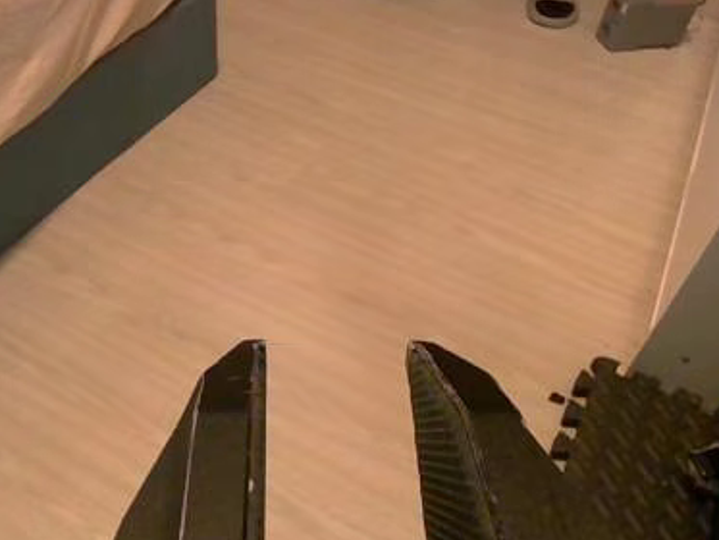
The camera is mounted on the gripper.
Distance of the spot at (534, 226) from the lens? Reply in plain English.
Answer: From the viewpoint of this photo, the spot at (534, 226) is 116.1 cm away.
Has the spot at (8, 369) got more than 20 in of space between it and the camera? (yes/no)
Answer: yes
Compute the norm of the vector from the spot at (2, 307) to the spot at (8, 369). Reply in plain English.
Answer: Taking depth into account, the spot at (2, 307) and the spot at (8, 369) are 9.9 cm apart.
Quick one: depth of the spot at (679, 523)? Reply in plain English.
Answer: Measured from the camera, the spot at (679, 523) is 89.6 cm away.
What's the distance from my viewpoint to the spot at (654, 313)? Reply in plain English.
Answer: The distance from the camera to the spot at (654, 313) is 107.8 cm.
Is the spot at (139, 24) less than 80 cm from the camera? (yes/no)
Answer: no
